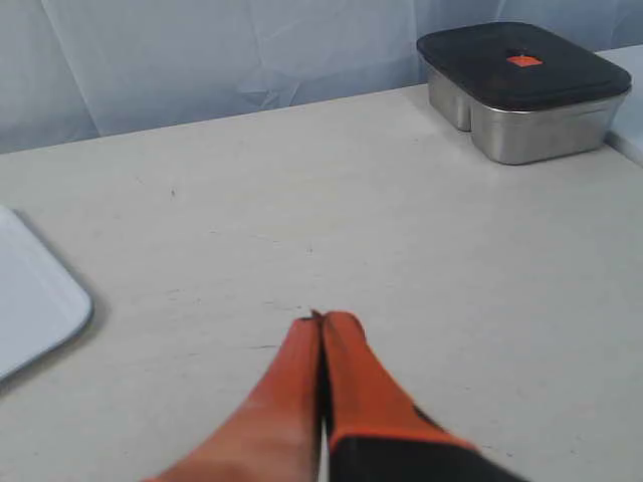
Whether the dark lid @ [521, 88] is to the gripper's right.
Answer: yes
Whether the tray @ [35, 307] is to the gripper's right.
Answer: no
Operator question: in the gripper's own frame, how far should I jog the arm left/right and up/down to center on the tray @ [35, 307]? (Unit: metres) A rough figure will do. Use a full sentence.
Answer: The alignment correction needed for the tray @ [35, 307] in the gripper's own frame is 0.22 metres left and 0.13 metres down.
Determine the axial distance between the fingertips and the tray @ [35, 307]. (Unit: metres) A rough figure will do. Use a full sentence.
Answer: The approach depth from the fingertips to the tray @ [35, 307] is about 0.24 metres.
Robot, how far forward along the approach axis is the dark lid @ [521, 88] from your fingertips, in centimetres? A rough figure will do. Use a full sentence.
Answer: The forward offset of the dark lid @ [521, 88] from the gripper's fingertips along the gripper's axis is 37 centimetres.
